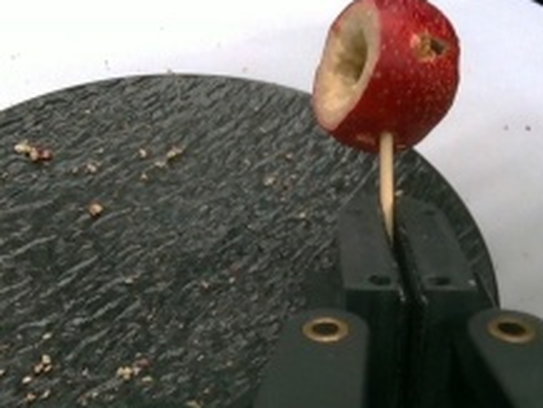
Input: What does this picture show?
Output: It shows a gripper holding up a small fruit-like piece on a stick over a round, crumb-strewn surface.
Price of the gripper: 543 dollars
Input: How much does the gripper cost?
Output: The gripper costs 543 dollars.
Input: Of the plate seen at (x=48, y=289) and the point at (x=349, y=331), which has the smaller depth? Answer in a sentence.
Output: Weighing the plate seen at (x=48, y=289) against the point at (x=349, y=331) for camera distance, the nearer is the point at (x=349, y=331).
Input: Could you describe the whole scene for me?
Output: A dark gripper holds a thin wooden stick with a round red fruit-like object on its end, which has a pale hollow on one side. Beneath it is a dark, round, textured surface scattered with small crumbs. The background around it is white.
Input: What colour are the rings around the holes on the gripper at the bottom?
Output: Brass or gold
